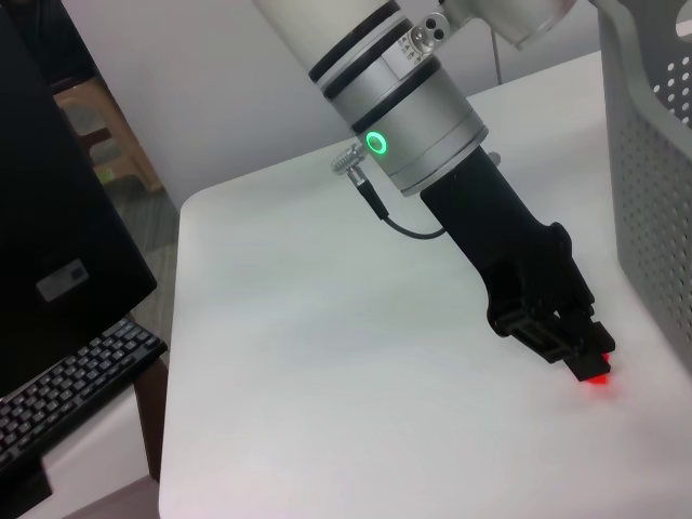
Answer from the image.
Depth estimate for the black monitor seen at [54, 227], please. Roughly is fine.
65 centimeters
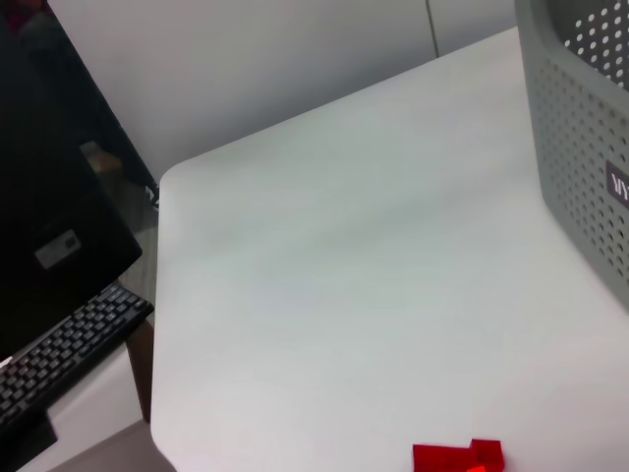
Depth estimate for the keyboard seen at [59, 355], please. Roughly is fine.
80 centimeters
